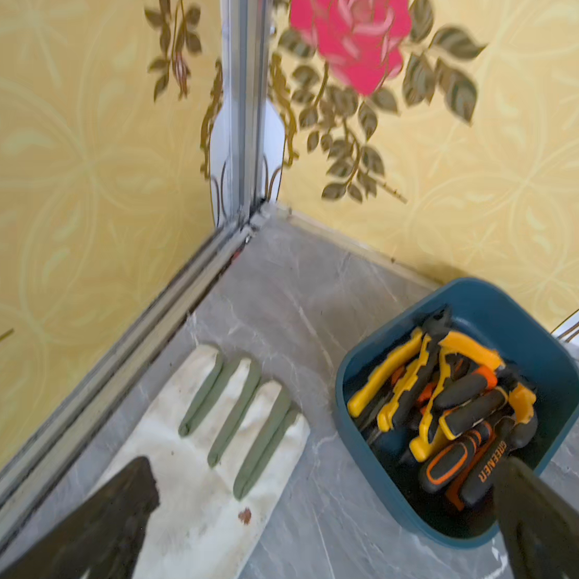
The box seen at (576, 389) is on the left or the right of the end effector?
Answer: right
gripper has to go left to reach the pliers?
Answer: No.
How far would my fingertips travel in a straight line to get to the white glove (m)? Leave out the unit.
Answer: 0.242
find the forward offset of the box from the fingertips along the gripper's axis
Answer in m. Leave out the unit.
Answer: 0.199
What is the projected distance from the fingertips to the pliers along the approach direction (m)? Leave out the unit.
Answer: 0.140
